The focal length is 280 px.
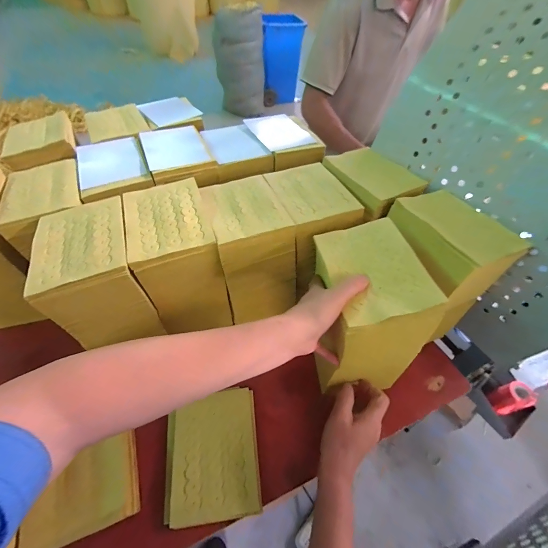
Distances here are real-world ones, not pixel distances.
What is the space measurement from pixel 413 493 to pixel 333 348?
1.17 meters

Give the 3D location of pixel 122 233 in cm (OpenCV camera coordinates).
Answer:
(-21.0, -5.7, 38.8)

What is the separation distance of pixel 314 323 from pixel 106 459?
13.81 inches

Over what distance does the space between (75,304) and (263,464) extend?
1.140 ft

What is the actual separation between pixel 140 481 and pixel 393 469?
1170 mm

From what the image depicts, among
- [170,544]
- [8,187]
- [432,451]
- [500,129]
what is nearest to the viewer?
[170,544]

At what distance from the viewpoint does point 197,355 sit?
260 millimetres

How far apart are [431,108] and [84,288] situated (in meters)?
0.60

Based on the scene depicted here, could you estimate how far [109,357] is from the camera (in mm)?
233

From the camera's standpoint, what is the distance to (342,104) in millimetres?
925

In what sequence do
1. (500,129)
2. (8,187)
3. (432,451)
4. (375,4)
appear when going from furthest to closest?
1. (432,451)
2. (375,4)
3. (8,187)
4. (500,129)

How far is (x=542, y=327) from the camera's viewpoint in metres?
0.44

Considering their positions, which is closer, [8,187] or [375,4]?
[8,187]

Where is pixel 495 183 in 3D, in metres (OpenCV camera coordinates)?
(0.347, -0.142, 0.437)

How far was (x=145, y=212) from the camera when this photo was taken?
428 millimetres

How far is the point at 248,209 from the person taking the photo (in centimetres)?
44.0

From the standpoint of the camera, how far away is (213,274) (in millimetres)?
436

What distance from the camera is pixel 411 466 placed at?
3.819ft

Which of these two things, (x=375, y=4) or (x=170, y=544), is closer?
(x=170, y=544)

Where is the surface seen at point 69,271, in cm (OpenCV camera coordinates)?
(-25.7, -0.4, 35.1)

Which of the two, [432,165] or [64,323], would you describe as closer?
[64,323]

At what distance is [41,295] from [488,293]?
670 mm

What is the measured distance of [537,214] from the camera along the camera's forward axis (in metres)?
0.41
